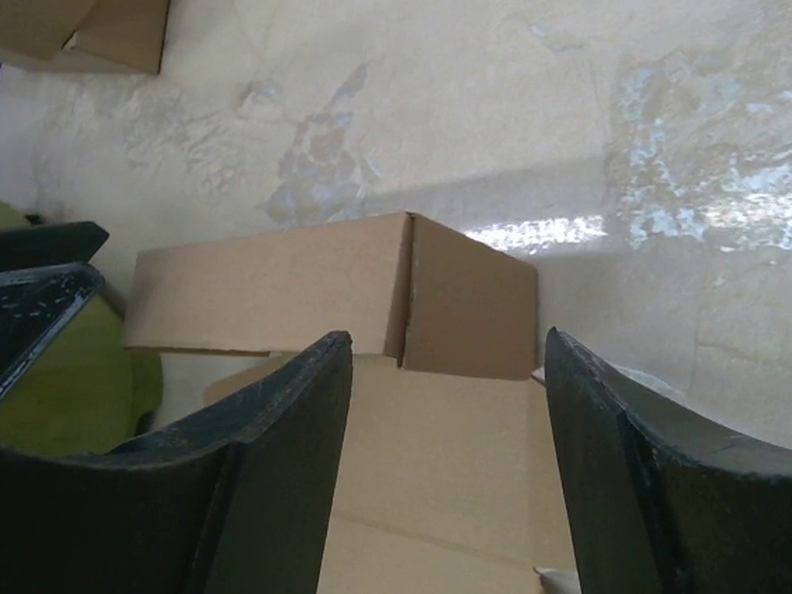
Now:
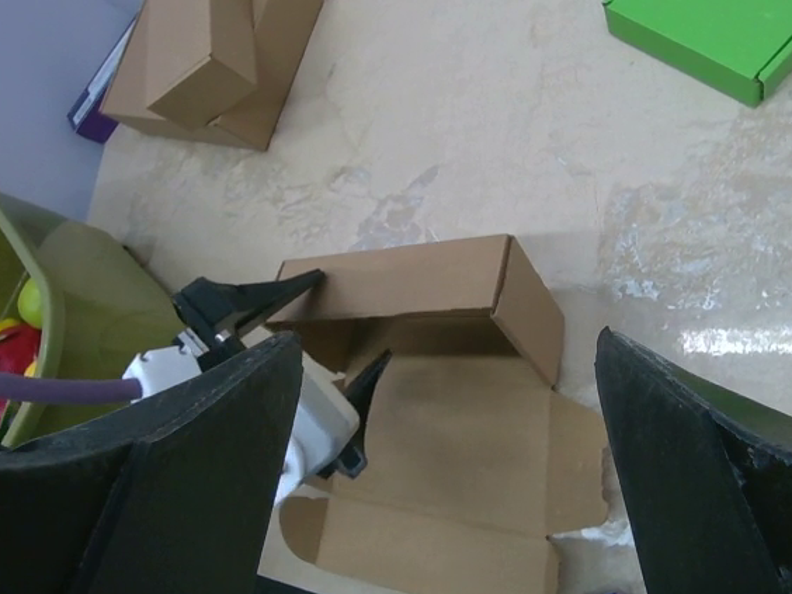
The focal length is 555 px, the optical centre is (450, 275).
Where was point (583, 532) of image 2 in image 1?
hidden
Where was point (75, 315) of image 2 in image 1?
out of view
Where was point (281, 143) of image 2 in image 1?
[174, 61]
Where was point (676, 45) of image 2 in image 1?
out of view
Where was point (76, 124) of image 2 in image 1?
out of view
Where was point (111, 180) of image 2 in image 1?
[9, 135]
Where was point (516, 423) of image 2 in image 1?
[508, 427]
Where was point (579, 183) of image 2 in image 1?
[567, 63]
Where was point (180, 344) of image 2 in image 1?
out of view
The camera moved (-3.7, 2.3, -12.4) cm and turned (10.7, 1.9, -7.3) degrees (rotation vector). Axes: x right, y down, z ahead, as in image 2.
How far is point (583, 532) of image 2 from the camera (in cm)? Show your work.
Match in image 1: hidden, so can't triangulate
Depth by eye ≈ 33.1 cm
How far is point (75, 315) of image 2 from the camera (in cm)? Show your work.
Match in image 1: out of view, so can't triangulate
Depth by eye ≈ 40.5 cm
